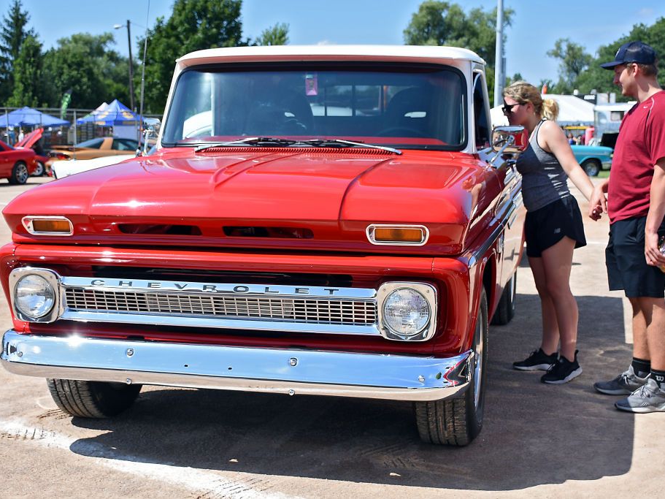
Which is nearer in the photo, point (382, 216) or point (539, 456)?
point (382, 216)

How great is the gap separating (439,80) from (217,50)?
1.45 metres

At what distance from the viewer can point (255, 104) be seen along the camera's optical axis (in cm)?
502

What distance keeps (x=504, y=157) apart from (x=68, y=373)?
3.03 meters

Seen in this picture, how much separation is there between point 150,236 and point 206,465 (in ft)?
3.66

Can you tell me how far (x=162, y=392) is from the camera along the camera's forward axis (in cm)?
518

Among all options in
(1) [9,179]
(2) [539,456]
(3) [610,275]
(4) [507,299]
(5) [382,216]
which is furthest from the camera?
(1) [9,179]

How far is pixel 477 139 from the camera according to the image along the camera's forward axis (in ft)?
16.1

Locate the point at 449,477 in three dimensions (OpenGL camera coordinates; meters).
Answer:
(0.52, -1.02, -3.86)

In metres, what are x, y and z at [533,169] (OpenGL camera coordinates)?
(1.26, 0.50, -5.42)

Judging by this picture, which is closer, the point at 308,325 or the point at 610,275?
the point at 308,325

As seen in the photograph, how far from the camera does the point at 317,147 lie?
183 inches

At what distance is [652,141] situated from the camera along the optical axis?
4.60m

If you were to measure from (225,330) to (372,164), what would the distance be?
1086mm

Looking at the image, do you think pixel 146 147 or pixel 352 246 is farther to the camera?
pixel 146 147

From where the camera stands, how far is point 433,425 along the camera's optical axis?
13.3 ft

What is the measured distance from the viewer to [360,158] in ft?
14.4

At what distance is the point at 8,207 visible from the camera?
388cm

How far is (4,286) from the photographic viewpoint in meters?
4.00

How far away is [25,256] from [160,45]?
47.7 m

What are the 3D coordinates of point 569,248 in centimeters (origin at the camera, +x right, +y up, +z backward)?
(147, 1, -536)

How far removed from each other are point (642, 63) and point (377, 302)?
230 cm

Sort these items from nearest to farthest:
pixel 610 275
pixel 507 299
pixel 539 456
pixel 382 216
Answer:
pixel 382 216
pixel 539 456
pixel 610 275
pixel 507 299
